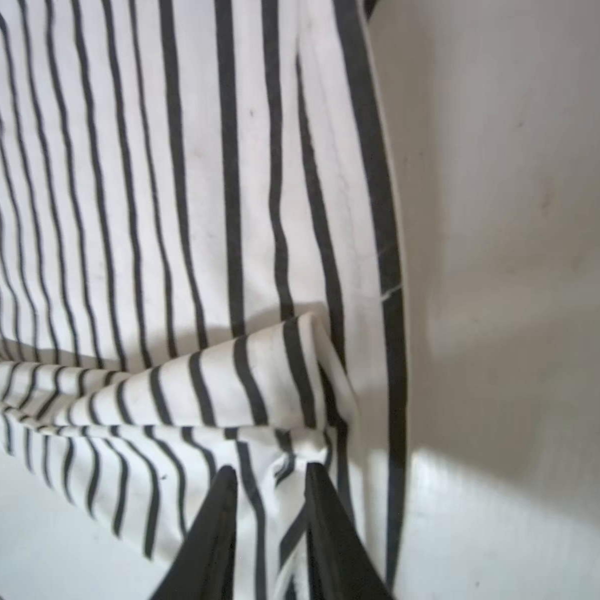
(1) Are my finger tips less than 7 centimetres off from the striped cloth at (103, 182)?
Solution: no
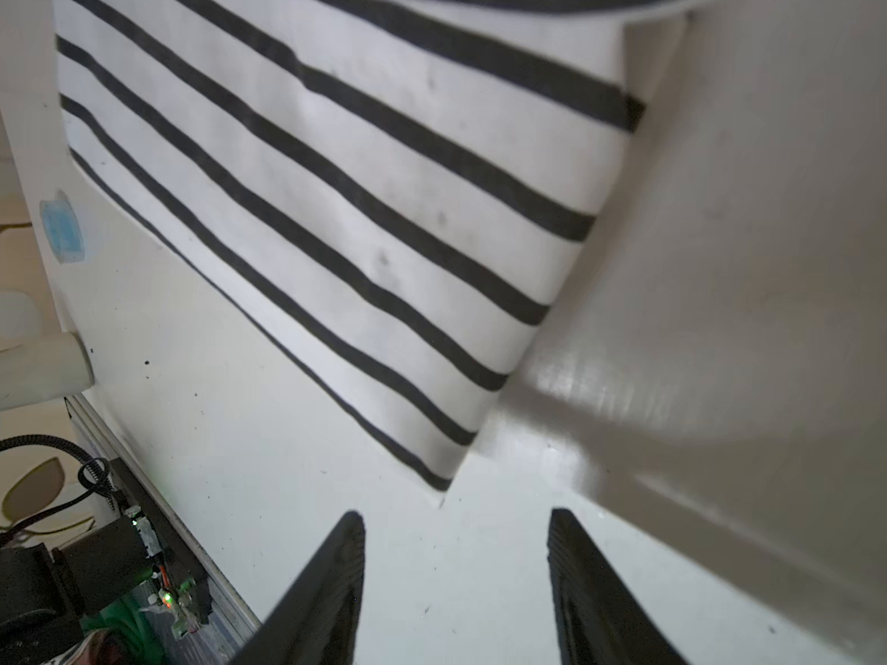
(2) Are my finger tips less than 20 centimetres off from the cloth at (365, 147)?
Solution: yes
